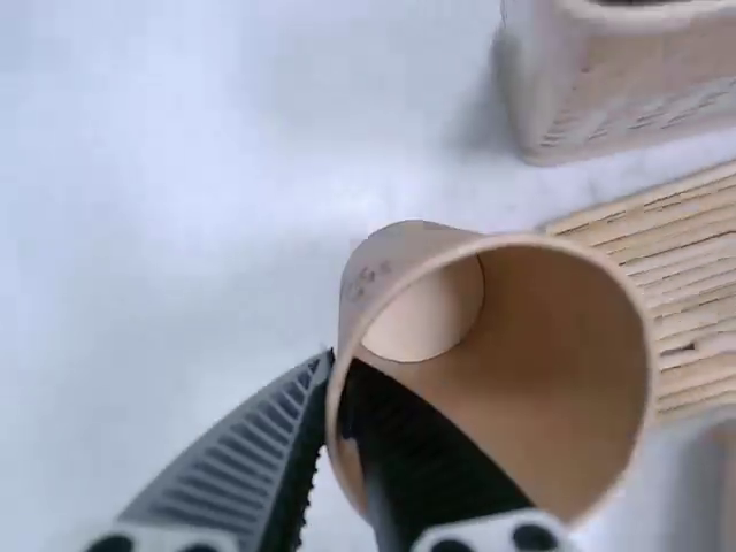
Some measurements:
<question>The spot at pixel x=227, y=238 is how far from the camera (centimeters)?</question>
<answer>27.6 centimeters</answer>
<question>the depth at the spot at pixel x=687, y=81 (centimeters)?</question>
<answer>13.6 centimeters</answer>
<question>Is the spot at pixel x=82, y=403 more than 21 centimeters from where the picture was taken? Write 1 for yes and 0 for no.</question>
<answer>1</answer>
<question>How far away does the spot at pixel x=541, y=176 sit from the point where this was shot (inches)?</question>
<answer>9.3 inches</answer>
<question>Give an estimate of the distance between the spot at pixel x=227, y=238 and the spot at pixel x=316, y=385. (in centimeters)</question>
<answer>17.5 centimeters</answer>
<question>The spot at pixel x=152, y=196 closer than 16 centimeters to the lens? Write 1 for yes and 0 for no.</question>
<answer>0</answer>
